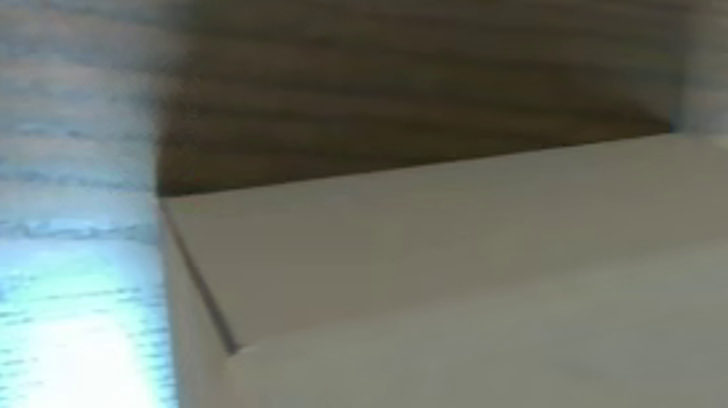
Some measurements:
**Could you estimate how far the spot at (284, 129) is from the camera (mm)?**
About 267 mm

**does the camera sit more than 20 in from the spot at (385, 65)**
Nope

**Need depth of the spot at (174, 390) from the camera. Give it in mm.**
About 283 mm

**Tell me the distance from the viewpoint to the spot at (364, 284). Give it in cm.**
About 20.0 cm

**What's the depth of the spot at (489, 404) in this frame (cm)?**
About 17.9 cm

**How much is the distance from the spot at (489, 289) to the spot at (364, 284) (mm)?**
About 28 mm

